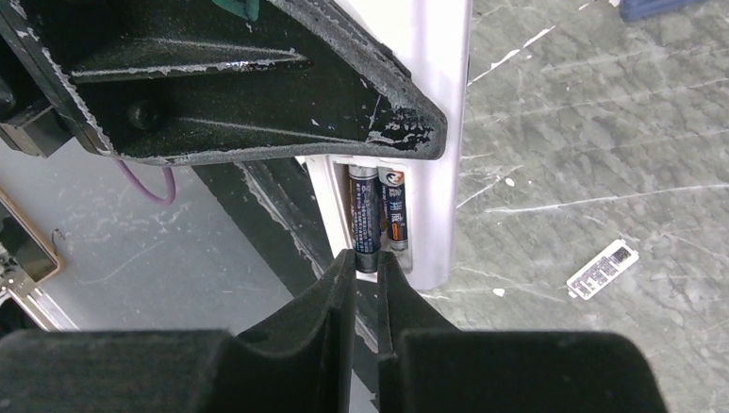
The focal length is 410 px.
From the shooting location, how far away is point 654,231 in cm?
30.5

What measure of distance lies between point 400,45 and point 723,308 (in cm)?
37.5

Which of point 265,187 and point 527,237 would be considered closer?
point 527,237

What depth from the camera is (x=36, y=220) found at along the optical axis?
1.814 feet

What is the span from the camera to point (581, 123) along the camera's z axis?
29.4cm

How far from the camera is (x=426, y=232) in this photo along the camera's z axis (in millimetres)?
133

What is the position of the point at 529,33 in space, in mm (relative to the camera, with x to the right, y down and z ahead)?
(117, -123, 283)

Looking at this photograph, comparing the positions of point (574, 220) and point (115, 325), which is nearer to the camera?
point (574, 220)

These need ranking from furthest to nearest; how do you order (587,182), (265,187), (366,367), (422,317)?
(265,187)
(587,182)
(422,317)
(366,367)

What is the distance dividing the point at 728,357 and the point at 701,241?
0.11 m

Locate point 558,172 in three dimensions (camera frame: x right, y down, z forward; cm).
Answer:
(15.2, -2.7, 31.2)

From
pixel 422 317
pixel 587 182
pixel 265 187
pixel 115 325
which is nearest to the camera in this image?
pixel 422 317

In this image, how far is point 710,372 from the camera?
33.3cm

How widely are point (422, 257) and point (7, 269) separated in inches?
27.75

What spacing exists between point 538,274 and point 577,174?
0.10m

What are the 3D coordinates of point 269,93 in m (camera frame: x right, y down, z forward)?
(-0.022, -0.026, 0.096)

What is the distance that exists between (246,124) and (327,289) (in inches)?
1.80

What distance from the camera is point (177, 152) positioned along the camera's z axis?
102mm

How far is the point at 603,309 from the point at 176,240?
1.460ft

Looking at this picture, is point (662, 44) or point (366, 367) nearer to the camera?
point (366, 367)

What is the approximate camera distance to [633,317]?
0.34 metres

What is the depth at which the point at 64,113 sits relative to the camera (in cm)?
9.5

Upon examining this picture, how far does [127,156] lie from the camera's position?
102mm
